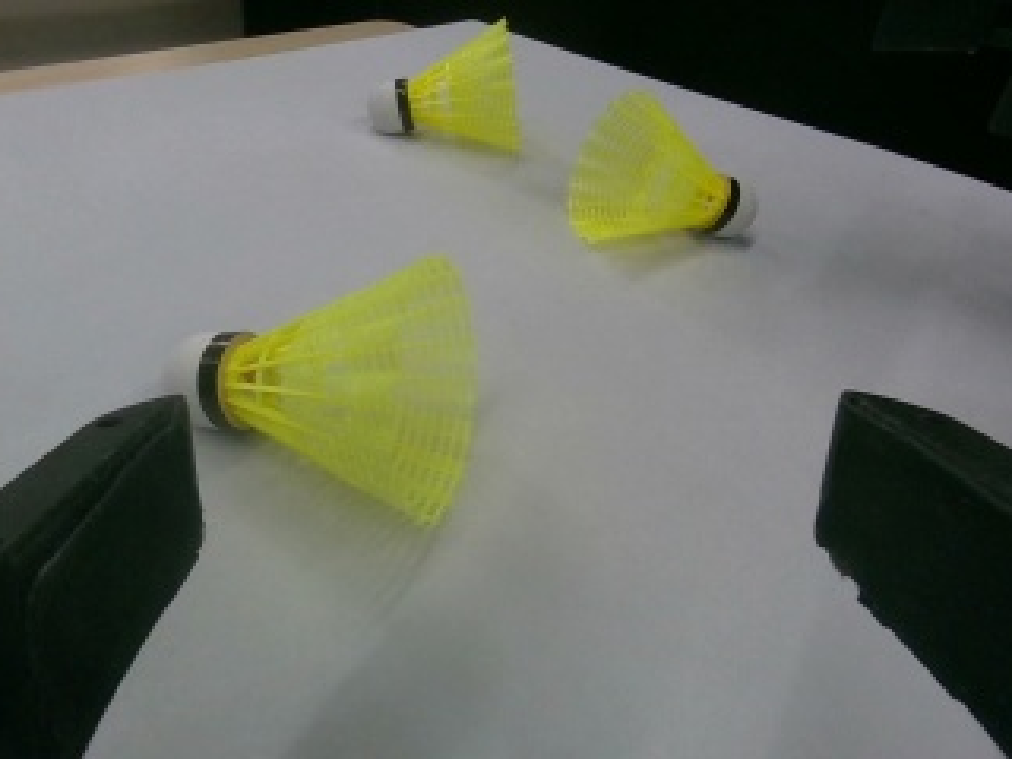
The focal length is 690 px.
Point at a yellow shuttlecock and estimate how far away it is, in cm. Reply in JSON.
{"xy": [456, 102], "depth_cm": 35.6}
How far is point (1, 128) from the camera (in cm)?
32.8
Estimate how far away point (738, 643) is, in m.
0.16
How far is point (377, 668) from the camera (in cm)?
14.7
